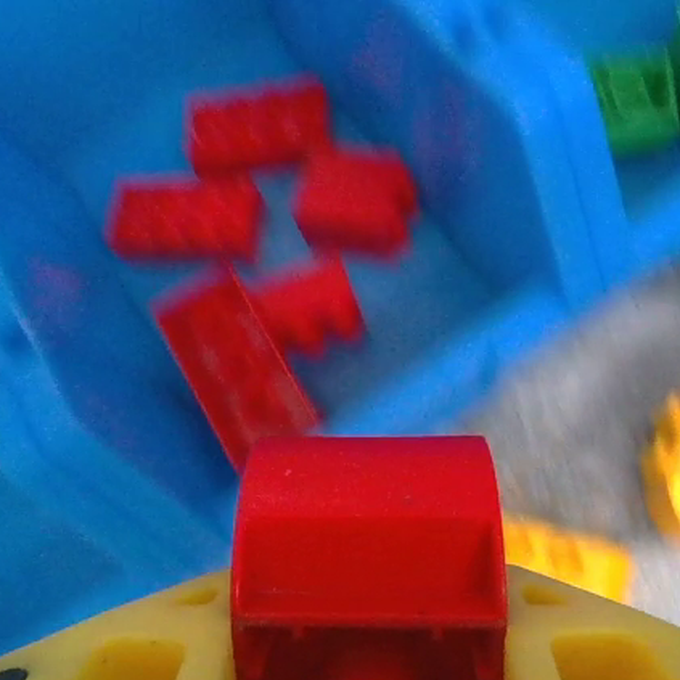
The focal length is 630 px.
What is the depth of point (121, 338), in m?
0.229
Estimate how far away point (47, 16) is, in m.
0.256
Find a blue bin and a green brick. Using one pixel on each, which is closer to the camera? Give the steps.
Blue bin: at (36, 475), depth ≈ 15.3 cm
Green brick: at (635, 94), depth ≈ 24.8 cm
Comparison: 15.3 < 24.8
Closer: blue bin
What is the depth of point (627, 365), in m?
0.243
